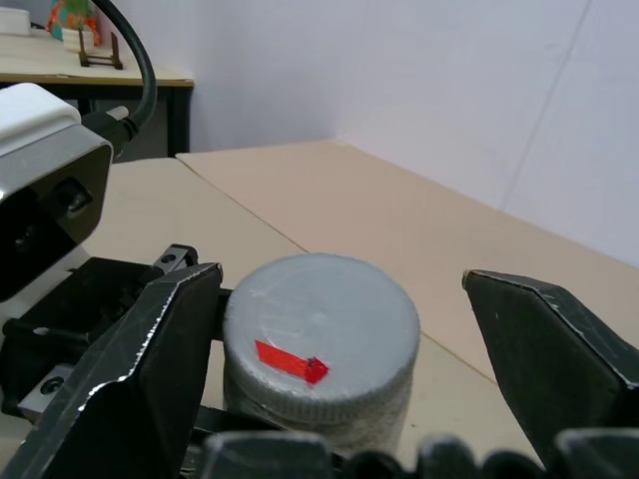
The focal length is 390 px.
The estimated width of the ribbed grey lid at x=329, y=308 is 0.048 m.
Relative to the camera, the ribbed grey lid at x=329, y=308 sits at a depth of 0.098 m.
